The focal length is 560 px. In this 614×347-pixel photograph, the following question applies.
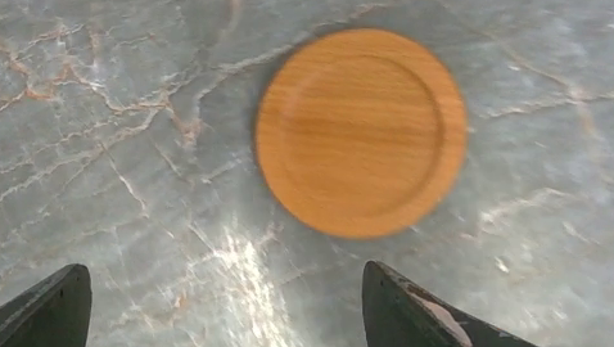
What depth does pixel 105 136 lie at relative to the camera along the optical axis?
251mm

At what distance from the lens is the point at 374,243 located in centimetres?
25.8

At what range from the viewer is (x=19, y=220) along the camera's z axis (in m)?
0.254

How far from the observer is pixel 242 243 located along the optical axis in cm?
25.7

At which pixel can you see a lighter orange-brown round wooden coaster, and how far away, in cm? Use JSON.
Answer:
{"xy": [360, 131], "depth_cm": 25.0}

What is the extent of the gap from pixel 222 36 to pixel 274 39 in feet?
0.075

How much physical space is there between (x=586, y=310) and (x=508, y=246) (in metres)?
0.046

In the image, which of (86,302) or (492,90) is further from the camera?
(492,90)

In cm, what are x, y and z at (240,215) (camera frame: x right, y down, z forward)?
(-3.1, 2.0, 25.6)

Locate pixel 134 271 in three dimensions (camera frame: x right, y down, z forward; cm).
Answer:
(-8.4, 4.7, 25.8)

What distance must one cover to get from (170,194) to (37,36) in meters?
0.095

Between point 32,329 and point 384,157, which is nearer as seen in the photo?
point 32,329

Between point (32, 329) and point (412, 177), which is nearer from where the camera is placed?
point (32, 329)

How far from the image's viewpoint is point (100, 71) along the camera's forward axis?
0.247 m

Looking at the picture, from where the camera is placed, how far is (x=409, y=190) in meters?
0.251

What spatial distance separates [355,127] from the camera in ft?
0.819

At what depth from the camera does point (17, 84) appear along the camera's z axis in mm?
247

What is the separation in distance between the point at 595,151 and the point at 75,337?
8.87 inches
